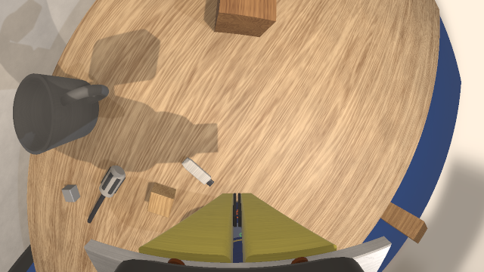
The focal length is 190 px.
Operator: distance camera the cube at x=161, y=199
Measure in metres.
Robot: 0.183m.
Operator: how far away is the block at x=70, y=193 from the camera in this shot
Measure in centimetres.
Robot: 16.2cm.
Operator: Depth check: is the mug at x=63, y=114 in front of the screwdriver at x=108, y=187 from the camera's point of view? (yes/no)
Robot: Yes.
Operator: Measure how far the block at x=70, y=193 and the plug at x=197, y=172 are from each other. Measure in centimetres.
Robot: 18.3cm.
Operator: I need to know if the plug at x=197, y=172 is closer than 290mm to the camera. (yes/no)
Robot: Yes.
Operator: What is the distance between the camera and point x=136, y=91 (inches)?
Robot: 7.2in.
